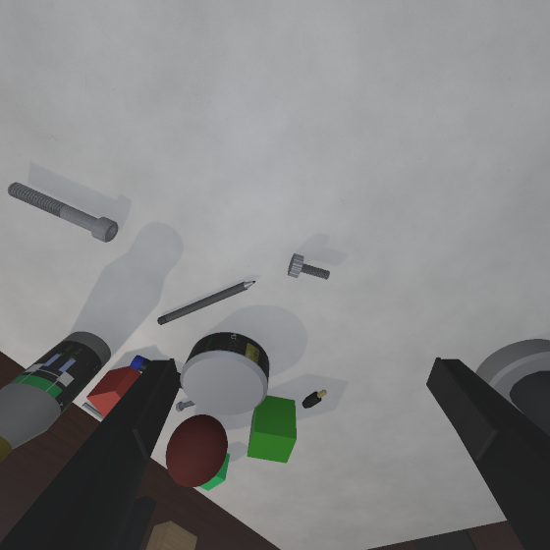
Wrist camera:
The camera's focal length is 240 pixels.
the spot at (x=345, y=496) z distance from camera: 368 millimetres.
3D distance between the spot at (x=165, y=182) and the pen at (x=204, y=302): 105 millimetres.
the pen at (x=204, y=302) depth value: 222 millimetres.
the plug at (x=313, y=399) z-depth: 267 millimetres.
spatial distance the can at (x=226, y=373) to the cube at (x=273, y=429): 84 millimetres.
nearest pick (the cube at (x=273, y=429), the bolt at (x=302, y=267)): The bolt.
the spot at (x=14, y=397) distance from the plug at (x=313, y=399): 259 millimetres.
